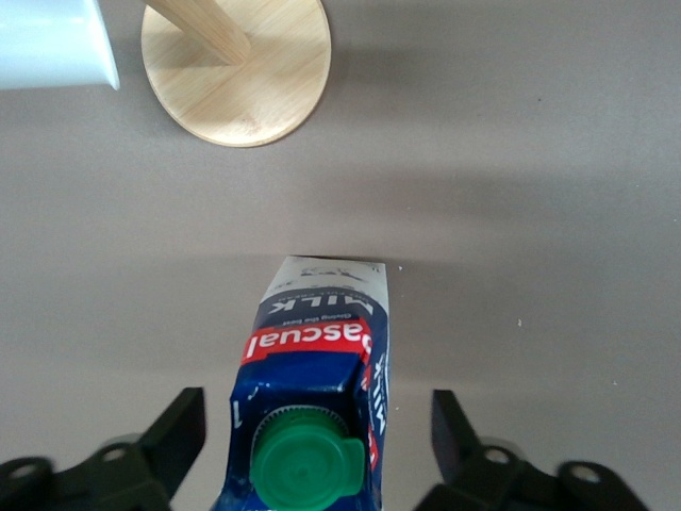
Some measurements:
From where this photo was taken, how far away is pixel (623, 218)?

0.299 metres

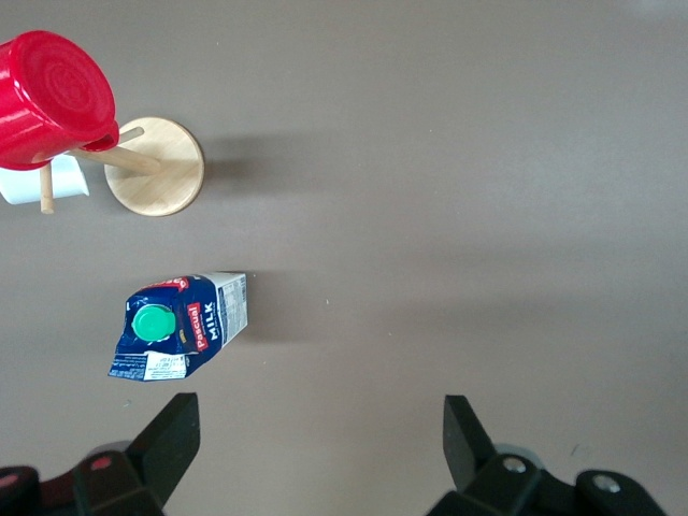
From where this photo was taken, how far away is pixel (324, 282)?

0.557 metres

